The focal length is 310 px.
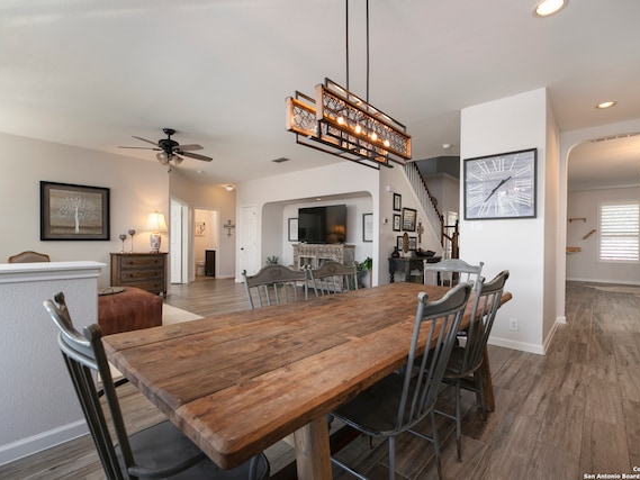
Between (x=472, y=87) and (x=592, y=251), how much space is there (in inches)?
322

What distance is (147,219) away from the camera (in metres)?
5.73

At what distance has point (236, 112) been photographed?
3.59 metres

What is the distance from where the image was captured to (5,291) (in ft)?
5.15

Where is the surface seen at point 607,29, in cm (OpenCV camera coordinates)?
(193, -141, 210)

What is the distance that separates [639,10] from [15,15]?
3.95 metres

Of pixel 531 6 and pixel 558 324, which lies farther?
pixel 558 324

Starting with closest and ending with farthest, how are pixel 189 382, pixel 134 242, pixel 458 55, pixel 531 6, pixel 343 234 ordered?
pixel 189 382 → pixel 531 6 → pixel 458 55 → pixel 134 242 → pixel 343 234

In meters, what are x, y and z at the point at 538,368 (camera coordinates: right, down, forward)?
(1.88, 1.11, 2.70)

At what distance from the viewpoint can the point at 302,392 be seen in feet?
2.72

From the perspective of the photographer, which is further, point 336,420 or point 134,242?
point 134,242

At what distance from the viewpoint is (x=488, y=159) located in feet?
10.7

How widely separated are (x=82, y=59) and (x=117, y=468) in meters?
3.03

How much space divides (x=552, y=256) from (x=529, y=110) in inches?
66.8

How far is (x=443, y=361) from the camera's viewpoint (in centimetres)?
125

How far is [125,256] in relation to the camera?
201 inches

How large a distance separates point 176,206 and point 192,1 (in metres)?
6.23

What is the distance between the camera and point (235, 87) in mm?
2976

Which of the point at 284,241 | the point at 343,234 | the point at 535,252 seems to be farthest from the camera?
the point at 284,241

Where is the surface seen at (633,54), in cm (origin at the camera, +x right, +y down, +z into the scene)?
(238, -141, 238)

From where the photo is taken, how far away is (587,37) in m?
2.19

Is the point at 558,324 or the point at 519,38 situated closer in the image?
the point at 519,38

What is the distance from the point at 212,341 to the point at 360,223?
5808 mm
